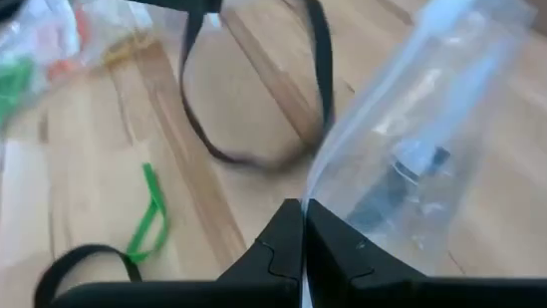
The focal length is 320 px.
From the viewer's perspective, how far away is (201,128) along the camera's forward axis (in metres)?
0.27

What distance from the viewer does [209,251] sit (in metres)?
0.21

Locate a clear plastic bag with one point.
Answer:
(424, 129)

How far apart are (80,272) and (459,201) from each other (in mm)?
252

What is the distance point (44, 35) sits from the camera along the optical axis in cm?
37.0

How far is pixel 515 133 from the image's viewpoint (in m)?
0.21

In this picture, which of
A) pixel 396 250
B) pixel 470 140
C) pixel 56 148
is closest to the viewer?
pixel 396 250

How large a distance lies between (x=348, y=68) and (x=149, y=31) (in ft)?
0.71

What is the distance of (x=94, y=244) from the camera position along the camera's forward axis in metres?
0.23

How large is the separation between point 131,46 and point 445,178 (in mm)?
325

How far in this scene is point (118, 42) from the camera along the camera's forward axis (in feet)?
1.14

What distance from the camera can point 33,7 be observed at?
0.38 m

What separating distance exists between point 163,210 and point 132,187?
3.9 cm

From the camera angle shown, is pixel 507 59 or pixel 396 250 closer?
pixel 396 250

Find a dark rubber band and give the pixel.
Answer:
(254, 89)

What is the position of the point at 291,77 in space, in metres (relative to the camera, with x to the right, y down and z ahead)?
(0.016, -0.067, 0.284)

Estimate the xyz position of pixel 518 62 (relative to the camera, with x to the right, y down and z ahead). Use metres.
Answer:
(0.185, -0.069, 0.243)

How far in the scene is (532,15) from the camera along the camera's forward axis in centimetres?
25.3

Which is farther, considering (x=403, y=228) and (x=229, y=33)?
(x=229, y=33)
